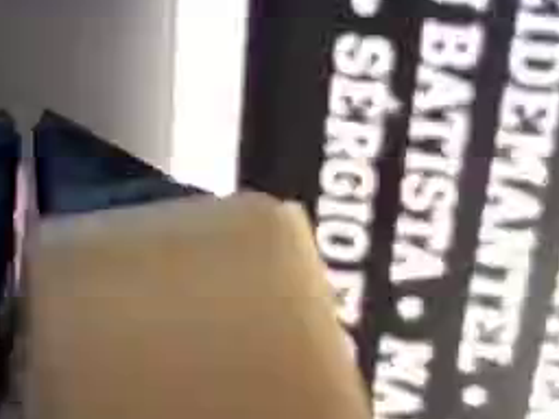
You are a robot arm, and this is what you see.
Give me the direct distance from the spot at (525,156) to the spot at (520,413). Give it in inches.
The straight-line distance between the spot at (525,156) and the spot at (520,413) is 6.4 in.
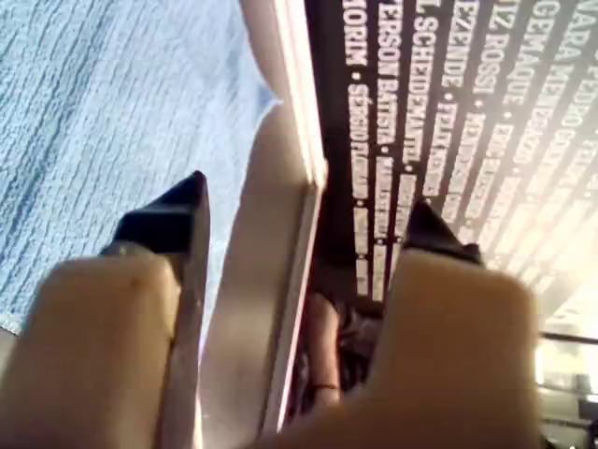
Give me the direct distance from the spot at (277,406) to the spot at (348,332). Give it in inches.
The straight-line distance between the spot at (277,406) and the spot at (348,332) is 26.6 in.
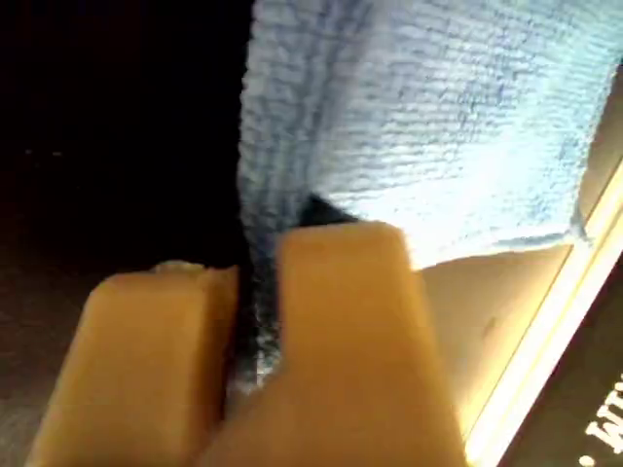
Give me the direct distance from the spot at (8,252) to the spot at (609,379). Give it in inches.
The straight-line distance between the spot at (8,252) and the spot at (609,379) is 16.4 in.
